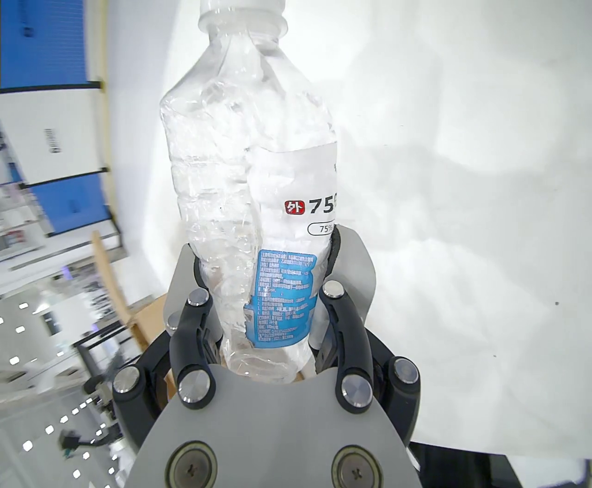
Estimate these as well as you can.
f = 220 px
<question>As seen in the photo, which lies farther from the camera: the spot at (126, 28) or the spot at (402, 26)?</question>
<answer>the spot at (126, 28)</answer>
<question>Is the spot at (429, 169) out past 9 centimeters from the camera?</question>
<answer>yes</answer>
<question>Which is farther from the spot the photo was taken from, the spot at (114, 35) or the spot at (369, 11)?</question>
<answer>the spot at (114, 35)</answer>
<question>Compute the norm of the vector from the spot at (126, 28) to the spot at (399, 45).</question>
<answer>238.8 centimeters</answer>
<question>From this vantage point, how far off is the spot at (379, 148)?</question>
<answer>16.6 centimeters</answer>
<question>How far from the camera would you say the spot at (399, 45) is?</question>
<answer>13.4 centimeters</answer>
<question>Tell me how far it is between the spot at (114, 35) and the spot at (402, 26).</question>
<answer>265.4 centimeters</answer>
